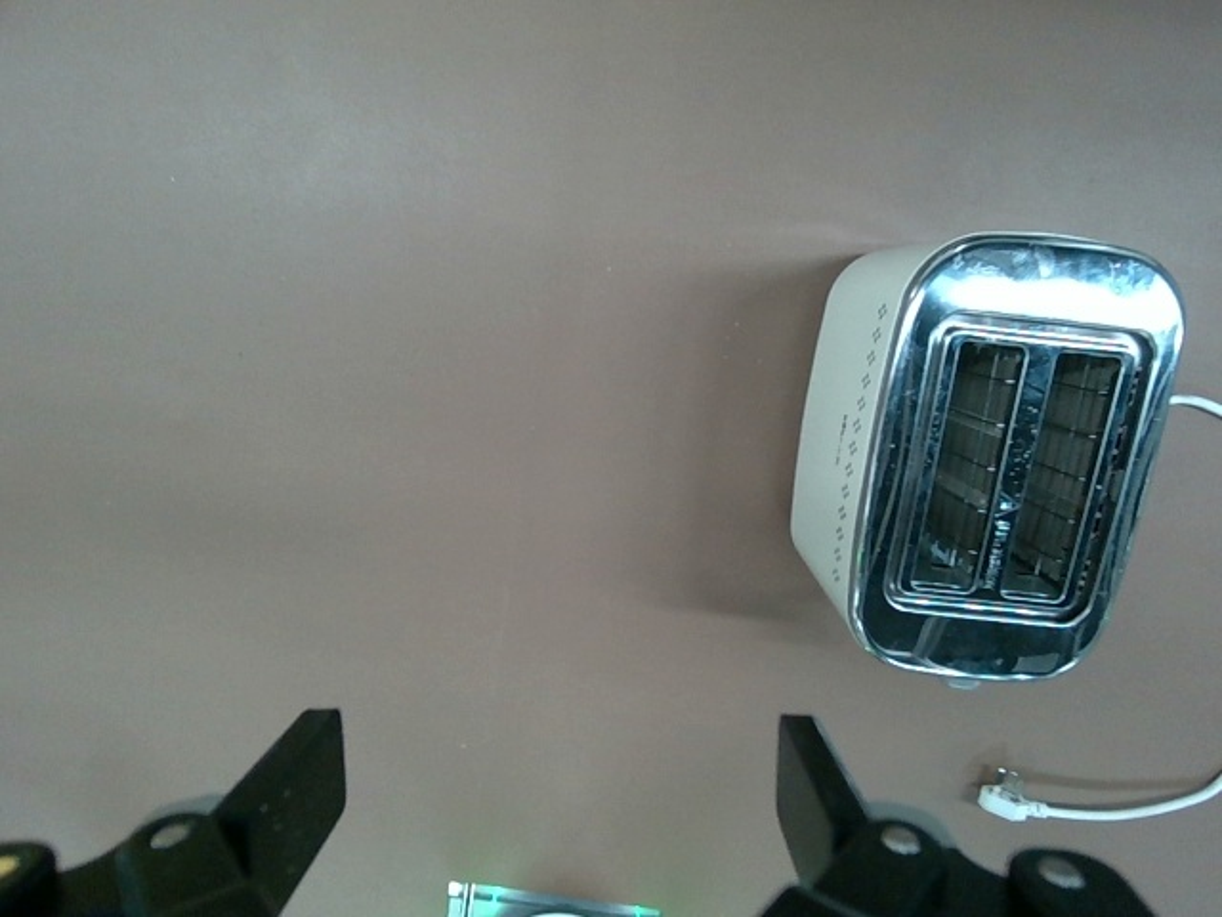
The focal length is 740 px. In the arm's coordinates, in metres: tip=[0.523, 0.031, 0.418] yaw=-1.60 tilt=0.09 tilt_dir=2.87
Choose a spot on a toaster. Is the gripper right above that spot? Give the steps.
Toaster: at (995, 367)
Going straight down, the gripper lands at: (607, 430)
Offset right in the image ≈ 0.222 m
Offset up in the image ≈ 0.059 m
Image right, in the arm's axes = (cos(yaw), sin(yaw)) = (cos(-1.60), sin(-1.60)) = (-0.029, -1.000)
Image up, in the arm's axes = (-sin(yaw), cos(yaw)) = (1.000, -0.029)
Move = offset right × image right + offset up × image up = 0.222 × (-0.029, -1.000) + 0.059 × (1.000, -0.029) = (0.053, -0.224) m
Target = tip + move = (0.523, 0.031) + (0.053, -0.224) = (0.576, -0.193) m
Distance to move = √(0.053² + (-0.224)²) = 0.230 m
Lined up (within 0.02 m)? 0.230 ≥ 0.02, so no
